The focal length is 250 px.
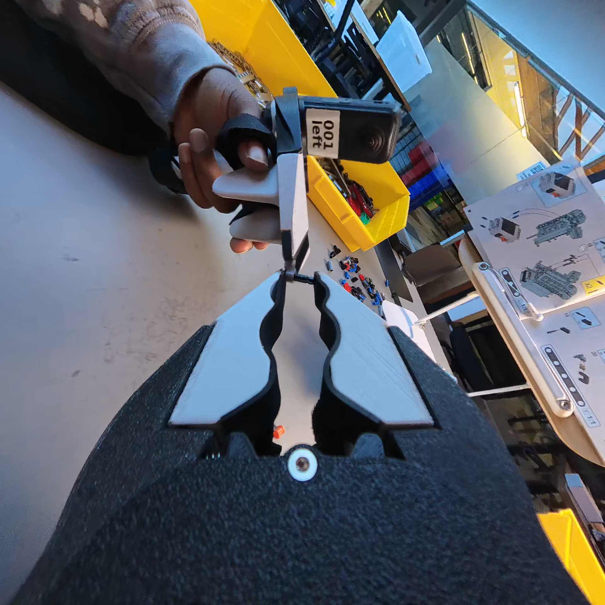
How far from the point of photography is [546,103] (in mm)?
3571

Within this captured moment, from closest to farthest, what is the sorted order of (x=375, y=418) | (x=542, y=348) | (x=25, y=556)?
(x=375, y=418), (x=25, y=556), (x=542, y=348)

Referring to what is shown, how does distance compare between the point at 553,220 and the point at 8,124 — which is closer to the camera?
the point at 8,124

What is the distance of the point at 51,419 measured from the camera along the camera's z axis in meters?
0.12

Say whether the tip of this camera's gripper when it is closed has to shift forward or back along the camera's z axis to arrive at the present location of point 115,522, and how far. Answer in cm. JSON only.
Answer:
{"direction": "back", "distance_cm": 10.9}

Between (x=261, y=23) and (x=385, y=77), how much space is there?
3104 mm

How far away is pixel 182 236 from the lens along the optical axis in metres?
0.23

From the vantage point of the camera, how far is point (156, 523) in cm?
4.4

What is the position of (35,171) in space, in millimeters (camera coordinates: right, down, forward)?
(-175, -86, 166)

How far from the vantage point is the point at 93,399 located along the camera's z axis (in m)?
0.14

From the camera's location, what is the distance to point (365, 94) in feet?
11.42

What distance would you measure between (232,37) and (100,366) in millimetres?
598

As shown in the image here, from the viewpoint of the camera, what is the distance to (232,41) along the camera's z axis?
0.46 meters

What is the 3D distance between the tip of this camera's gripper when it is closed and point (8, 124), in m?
0.22

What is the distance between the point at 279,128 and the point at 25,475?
22.1 cm

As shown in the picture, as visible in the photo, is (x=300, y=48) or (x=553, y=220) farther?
(x=300, y=48)

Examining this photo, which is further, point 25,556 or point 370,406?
point 25,556

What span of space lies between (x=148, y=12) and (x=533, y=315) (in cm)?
49.6

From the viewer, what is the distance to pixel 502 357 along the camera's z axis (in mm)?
1926

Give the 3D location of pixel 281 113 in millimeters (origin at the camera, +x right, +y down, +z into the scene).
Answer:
(-13, -119, 160)

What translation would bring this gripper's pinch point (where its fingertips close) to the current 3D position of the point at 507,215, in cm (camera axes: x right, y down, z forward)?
(28.5, -10.7, 19.9)

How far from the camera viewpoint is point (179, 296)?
0.20 m

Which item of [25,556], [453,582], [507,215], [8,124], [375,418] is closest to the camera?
[453,582]

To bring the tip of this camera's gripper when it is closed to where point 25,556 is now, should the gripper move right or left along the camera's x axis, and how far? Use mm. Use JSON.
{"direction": "left", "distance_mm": 112}

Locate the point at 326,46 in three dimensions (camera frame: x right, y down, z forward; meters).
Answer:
(0.246, -2.648, 2.628)

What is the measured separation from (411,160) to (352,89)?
1699 mm

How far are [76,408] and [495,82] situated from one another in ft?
19.82
